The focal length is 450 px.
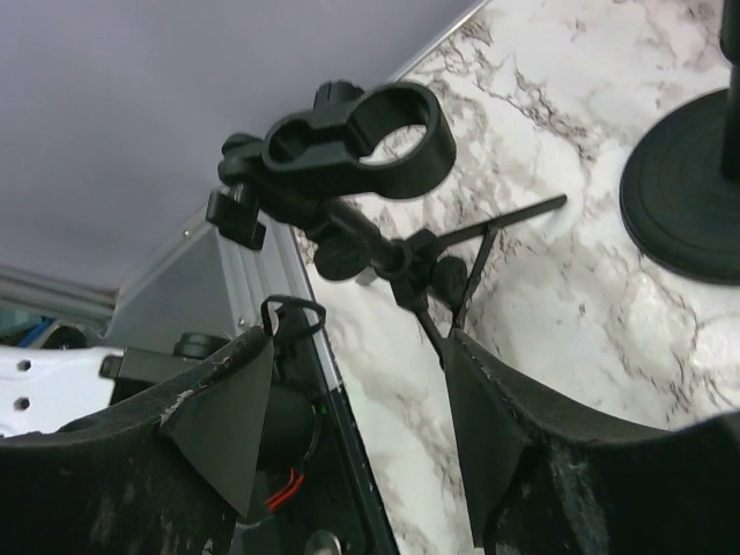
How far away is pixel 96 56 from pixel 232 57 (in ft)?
0.348

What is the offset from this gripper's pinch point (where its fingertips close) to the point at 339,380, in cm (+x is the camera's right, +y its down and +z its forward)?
(-2.0, 5.6, 19.2)

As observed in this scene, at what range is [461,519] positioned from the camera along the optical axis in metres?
0.262

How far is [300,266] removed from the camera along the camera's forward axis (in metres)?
0.403

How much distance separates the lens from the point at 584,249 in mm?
270

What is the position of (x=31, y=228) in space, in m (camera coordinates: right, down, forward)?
(-0.351, -0.054, 0.460)

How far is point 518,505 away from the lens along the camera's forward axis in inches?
2.82

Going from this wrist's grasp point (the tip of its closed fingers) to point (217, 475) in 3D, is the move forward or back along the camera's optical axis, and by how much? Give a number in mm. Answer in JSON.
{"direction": "back", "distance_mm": 51}

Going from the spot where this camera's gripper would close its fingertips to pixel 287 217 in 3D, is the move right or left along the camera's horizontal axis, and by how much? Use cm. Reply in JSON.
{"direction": "left", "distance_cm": 2.5}

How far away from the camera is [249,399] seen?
121 mm

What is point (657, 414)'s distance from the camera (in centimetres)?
22.5

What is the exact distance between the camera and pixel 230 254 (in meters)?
0.462

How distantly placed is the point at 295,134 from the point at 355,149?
21mm

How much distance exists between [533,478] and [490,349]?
8.89 inches

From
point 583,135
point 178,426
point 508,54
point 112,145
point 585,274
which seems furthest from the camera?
point 112,145

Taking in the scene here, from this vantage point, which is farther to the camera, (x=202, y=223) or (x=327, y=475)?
(x=202, y=223)

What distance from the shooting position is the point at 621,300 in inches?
9.87

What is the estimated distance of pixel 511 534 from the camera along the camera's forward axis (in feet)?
0.250

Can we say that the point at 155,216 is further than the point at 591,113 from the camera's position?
Yes

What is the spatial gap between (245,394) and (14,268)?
51.3 centimetres

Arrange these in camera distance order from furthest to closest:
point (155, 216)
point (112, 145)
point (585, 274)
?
point (155, 216)
point (112, 145)
point (585, 274)

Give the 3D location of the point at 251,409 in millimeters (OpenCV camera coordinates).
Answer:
(-33, 35, 124)

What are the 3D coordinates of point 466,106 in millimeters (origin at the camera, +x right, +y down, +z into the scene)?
(73, -136, 353)

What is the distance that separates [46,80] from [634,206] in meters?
0.439

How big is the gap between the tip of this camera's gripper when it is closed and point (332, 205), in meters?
0.052

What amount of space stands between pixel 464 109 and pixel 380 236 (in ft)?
0.661
